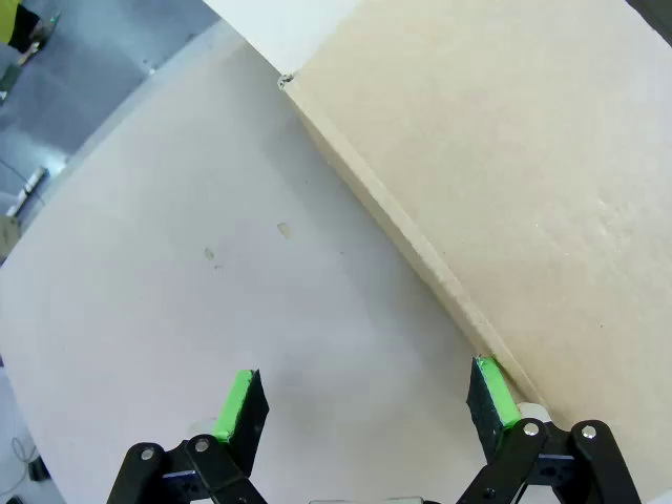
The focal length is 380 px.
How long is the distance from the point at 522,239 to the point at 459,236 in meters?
0.022

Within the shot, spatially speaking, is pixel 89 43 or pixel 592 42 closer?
pixel 592 42

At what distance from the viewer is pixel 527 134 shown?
11.1 centimetres

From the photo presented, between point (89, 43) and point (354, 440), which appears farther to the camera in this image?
point (89, 43)

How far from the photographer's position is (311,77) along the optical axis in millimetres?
150

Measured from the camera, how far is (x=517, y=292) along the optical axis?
12.0cm

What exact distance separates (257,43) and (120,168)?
0.193m

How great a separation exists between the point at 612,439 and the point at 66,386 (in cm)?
39.5

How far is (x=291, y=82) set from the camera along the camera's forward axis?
155 millimetres

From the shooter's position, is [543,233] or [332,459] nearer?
[543,233]

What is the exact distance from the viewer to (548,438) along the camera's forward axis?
8.6 cm

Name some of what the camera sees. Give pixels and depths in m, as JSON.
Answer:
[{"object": "box", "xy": [525, 159], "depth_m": 0.113}, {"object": "pale bench", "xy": [210, 272], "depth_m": 0.264}]

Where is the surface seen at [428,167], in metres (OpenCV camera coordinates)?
(0.033, -0.032, 0.131)

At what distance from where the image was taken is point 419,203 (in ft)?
0.440

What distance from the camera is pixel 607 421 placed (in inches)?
4.16

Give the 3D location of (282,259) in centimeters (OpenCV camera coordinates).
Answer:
(-3.6, 0.1, 25.4)

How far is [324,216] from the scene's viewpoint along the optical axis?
253 mm

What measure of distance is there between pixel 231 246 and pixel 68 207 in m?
0.195
